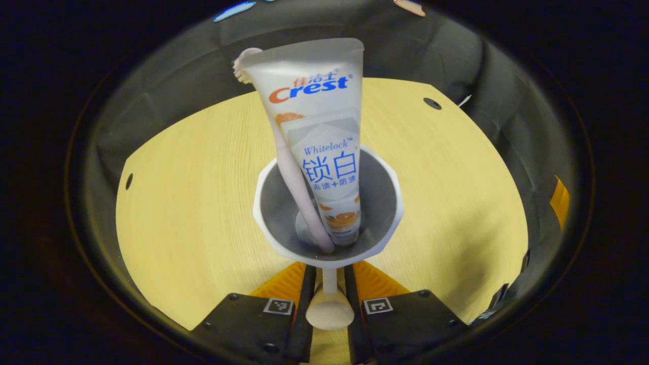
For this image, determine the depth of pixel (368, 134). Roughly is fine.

Its depth is about 0.23m.

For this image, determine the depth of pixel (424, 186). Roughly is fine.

Its depth is about 0.20m.

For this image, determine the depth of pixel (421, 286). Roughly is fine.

Its depth is about 0.14m.

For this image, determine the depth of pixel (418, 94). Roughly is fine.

Its depth is about 0.32m.

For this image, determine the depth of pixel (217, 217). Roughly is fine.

Its depth is about 0.18m.

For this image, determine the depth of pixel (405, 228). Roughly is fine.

Its depth is about 0.18m.

